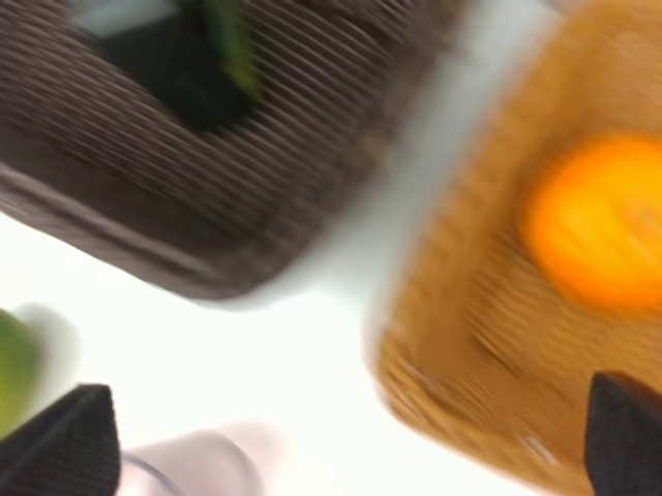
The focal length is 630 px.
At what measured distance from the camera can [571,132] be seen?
0.939ft

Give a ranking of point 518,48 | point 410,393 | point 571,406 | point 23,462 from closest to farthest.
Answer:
point 23,462, point 410,393, point 571,406, point 518,48

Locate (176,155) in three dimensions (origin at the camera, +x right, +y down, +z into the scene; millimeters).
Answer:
(-78, -47, 314)

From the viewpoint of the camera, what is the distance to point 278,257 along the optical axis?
25.7cm

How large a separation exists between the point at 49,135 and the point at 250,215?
11.4 centimetres

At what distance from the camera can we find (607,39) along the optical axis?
257 millimetres

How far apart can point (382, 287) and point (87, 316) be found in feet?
0.48

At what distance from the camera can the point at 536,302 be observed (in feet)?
0.91

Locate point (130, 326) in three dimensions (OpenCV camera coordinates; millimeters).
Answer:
(-99, 37, 310)

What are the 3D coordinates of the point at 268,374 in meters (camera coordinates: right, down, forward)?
(-0.031, 0.059, 0.299)

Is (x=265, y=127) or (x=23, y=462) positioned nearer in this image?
(x=23, y=462)

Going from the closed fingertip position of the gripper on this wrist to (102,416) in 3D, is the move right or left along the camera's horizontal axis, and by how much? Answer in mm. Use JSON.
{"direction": "left", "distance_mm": 44}

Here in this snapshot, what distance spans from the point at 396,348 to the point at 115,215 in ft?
0.43

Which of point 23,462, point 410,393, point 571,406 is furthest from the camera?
point 571,406

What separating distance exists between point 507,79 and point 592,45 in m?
0.05

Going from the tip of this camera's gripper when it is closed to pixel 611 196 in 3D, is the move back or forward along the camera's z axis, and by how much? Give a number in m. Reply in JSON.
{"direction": "forward", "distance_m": 0.106}

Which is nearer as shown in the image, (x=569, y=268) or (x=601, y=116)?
(x=569, y=268)

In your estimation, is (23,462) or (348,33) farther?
(348,33)

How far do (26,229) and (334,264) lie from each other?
6.25 inches

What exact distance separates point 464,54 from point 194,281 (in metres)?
0.17

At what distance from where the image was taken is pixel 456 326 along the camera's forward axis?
274mm

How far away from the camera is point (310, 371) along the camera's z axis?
29.6cm

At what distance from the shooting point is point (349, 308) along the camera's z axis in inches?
11.74

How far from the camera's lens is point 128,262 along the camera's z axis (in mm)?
259

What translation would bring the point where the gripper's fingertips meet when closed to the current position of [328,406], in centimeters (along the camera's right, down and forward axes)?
(-0.5, 4.3, 17.3)

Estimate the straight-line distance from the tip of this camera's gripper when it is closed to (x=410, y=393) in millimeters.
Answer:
108

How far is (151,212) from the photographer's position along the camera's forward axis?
29.1 cm
